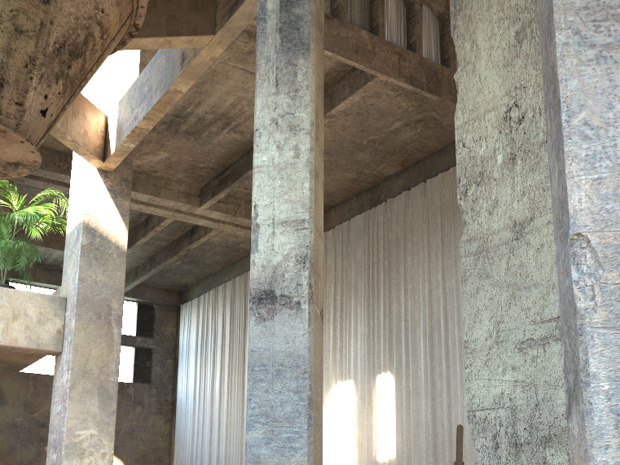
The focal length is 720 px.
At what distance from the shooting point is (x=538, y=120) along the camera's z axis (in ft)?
10.8

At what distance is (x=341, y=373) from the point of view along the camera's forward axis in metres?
17.9

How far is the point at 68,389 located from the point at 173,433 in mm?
18660

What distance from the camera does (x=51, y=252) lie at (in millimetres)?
23589

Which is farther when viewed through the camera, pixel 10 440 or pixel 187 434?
pixel 187 434

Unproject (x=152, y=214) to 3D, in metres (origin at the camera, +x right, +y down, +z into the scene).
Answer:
(-4.45, -0.49, 20.42)

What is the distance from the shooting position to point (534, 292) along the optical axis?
307 cm

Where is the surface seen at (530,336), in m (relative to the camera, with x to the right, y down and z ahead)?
(0.94, 0.44, 3.03)

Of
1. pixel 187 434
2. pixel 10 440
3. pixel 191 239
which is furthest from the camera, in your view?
pixel 187 434

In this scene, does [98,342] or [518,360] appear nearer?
[518,360]

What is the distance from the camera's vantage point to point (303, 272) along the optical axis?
3.55 meters

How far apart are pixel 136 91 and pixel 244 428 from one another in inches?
590

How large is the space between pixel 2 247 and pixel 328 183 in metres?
10.3

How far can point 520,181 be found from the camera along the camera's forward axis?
3292 millimetres

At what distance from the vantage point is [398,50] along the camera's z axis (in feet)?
44.1

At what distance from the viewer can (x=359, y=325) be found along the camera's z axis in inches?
696

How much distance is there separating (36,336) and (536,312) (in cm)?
715

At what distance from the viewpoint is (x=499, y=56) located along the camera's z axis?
3585mm

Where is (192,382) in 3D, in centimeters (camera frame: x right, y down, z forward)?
(-420, 534, 2508)

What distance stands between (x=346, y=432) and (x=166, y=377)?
37.6 ft

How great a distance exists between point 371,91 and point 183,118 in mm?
3998

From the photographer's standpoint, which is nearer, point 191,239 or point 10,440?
point 191,239

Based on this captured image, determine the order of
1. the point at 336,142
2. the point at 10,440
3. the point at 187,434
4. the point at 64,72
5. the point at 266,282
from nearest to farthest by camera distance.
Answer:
the point at 266,282 → the point at 64,72 → the point at 336,142 → the point at 10,440 → the point at 187,434
